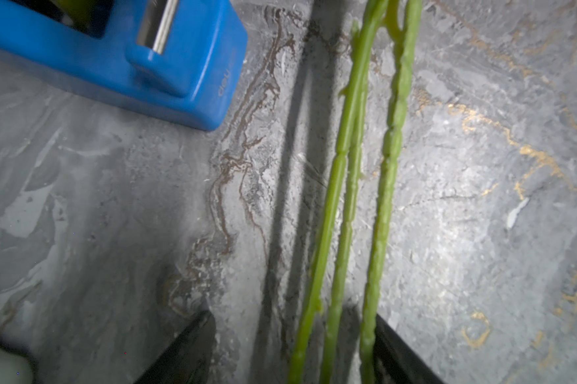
The distance separating the bright blue plastic tape dispenser from the fingertips is 10.0 centimeters.
